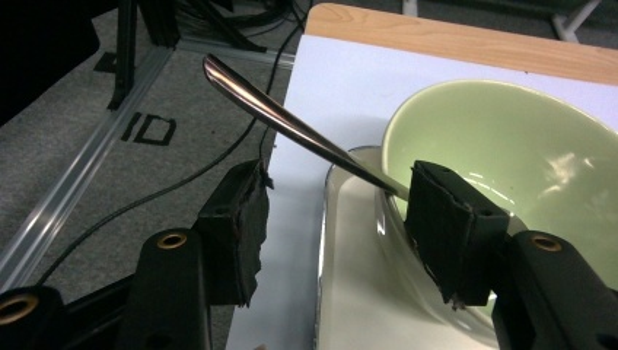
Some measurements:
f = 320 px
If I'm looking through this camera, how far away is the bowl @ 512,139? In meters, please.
Roughly 0.163 meters.
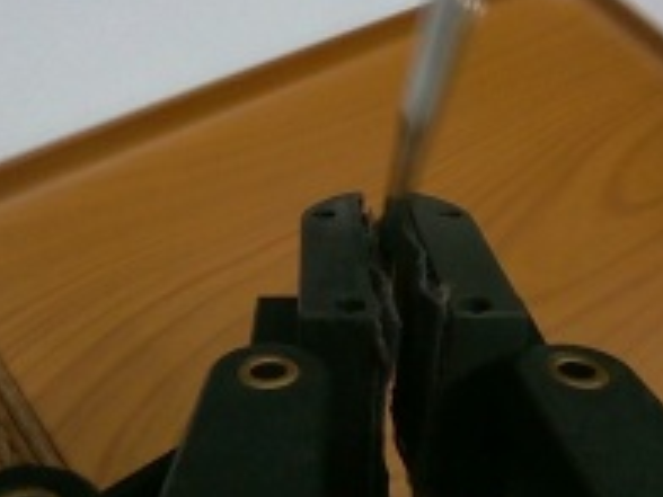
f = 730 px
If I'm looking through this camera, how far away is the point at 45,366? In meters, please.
Roughly 0.205 meters.
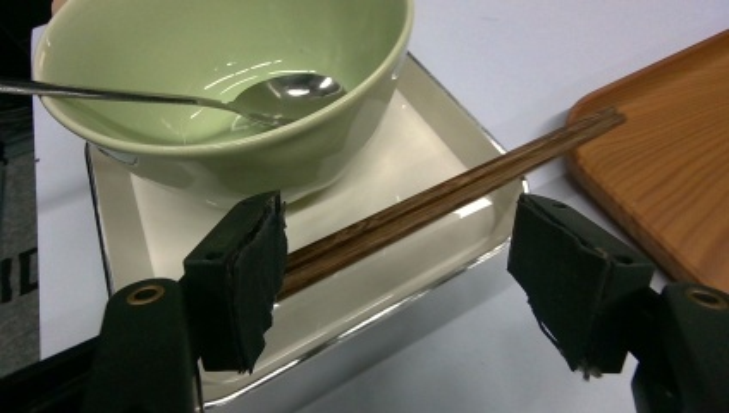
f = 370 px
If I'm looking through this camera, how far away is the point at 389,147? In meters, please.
Roughly 0.169 meters.
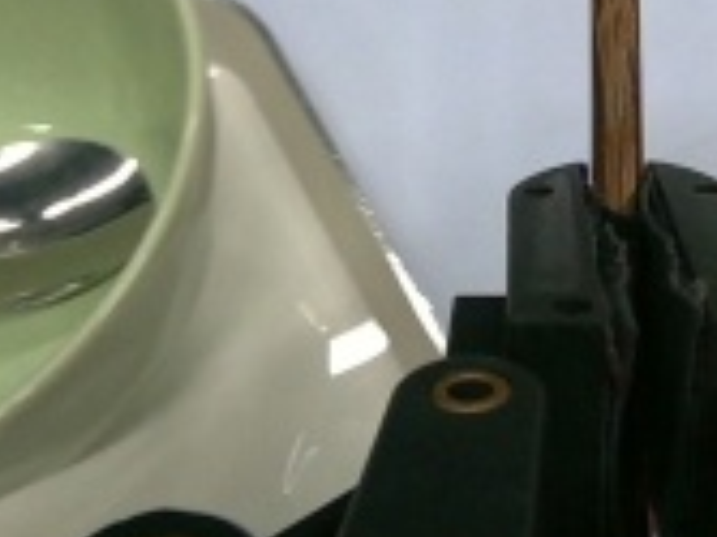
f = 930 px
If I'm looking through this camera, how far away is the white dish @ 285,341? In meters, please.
Roughly 0.194 meters.
